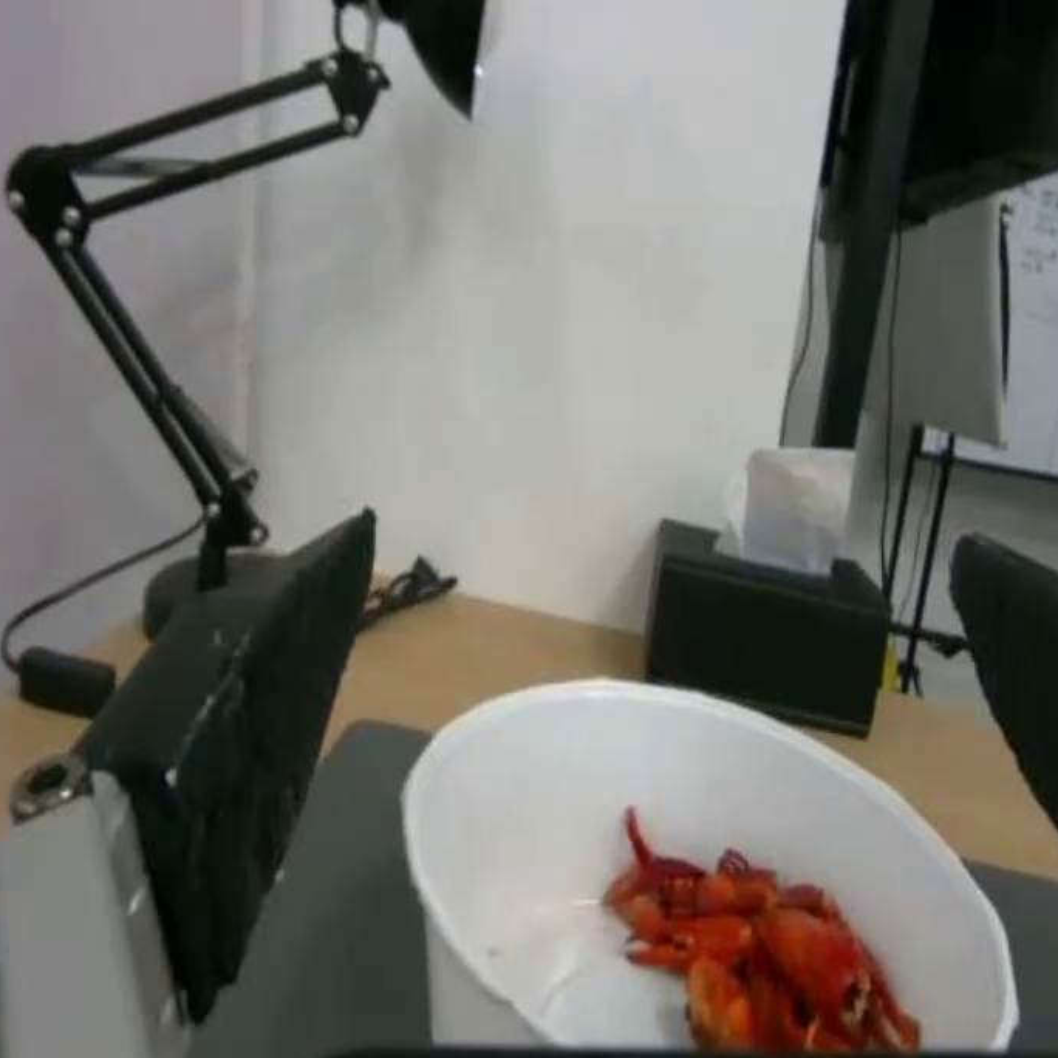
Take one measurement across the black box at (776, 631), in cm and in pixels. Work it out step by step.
True span ≈ 20.3 cm
Opposite edges: (651, 602), (884, 656)
Apparent span = √((884 − 651)² + (656 − 602)²) = 239 px
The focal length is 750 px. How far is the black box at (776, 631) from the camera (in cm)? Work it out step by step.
Depth = focal length × true span ÷ apparent span = 750 × 20.3 ÷ 239 = 63.7 cm
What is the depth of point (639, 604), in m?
0.772
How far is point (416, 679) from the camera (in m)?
0.602
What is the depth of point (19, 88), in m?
0.689
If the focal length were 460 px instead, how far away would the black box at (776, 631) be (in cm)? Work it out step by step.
Depth = focal length × true span ÷ apparent span = 460 × 20.3 ÷ 239 = 39.1 cm
